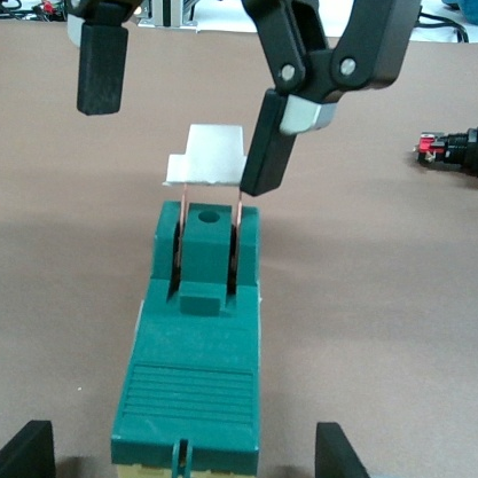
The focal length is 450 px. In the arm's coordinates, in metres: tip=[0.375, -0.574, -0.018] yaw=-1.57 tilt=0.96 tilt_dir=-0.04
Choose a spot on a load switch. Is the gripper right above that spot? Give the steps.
Load switch: pixel (193, 371)
Where the gripper would land: (185, 446)
Offset right in the picture: about 0.003 m
Offset up in the picture: about 0.005 m
Picture right, in the arm's axes = (cos(yaw), sin(yaw)) = (cos(-1.57), sin(-1.57)) = (0.001, -1.000)
Picture up, in the arm's axes = (-sin(yaw), cos(yaw)) = (1.000, 0.001)
Move = offset right * picture right + offset up * picture up = 0.003 * (0.001, -1.000) + 0.005 * (1.000, 0.001) = (0.005, -0.003) m
Target = tip + move = (0.375, -0.574) + (0.005, -0.003) = (0.380, -0.577) m
Length of the move = sqrt(0.005^2 + (-0.003)^2) = 0.006 m
Lined up (within 0.02 m)? 0.006 < 0.02, so yes
